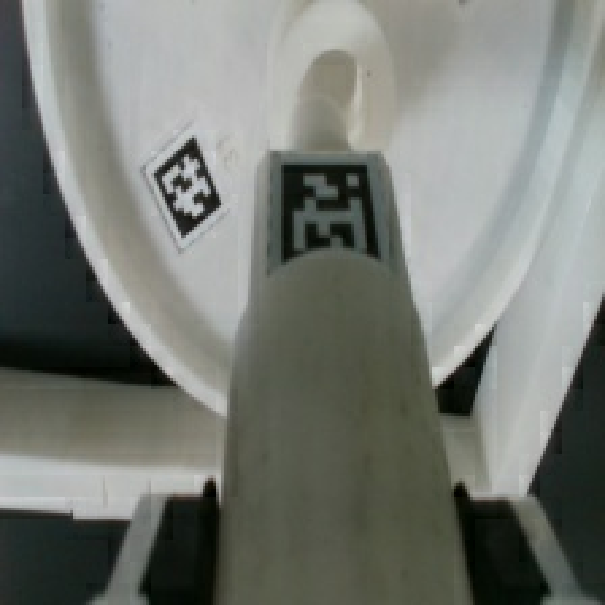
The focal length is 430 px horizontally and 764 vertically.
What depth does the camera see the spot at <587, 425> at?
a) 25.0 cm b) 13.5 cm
a
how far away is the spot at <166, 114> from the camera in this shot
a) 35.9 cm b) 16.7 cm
b
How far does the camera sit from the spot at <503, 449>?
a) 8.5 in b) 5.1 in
a
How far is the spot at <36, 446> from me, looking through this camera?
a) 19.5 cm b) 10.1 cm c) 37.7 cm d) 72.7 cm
a
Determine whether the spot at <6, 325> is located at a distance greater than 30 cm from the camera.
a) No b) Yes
a
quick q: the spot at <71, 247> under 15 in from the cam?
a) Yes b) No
a
